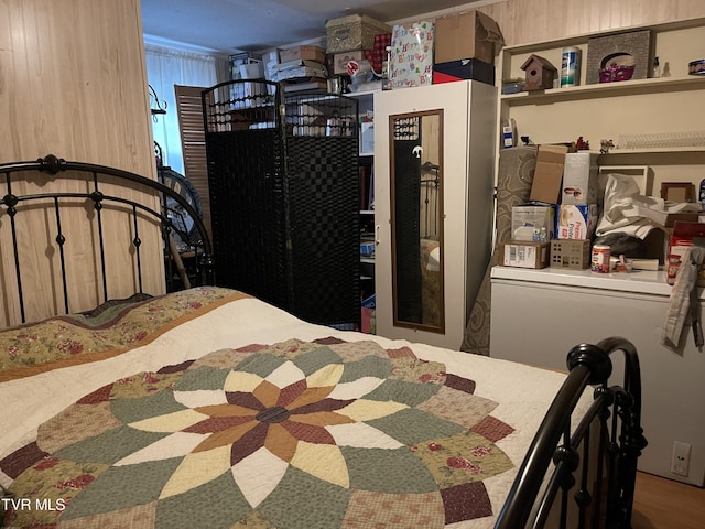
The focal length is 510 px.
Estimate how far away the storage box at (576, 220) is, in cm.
256.2
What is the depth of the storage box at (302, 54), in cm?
364.5
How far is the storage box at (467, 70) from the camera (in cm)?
295.5
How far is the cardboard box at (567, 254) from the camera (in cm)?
248.2
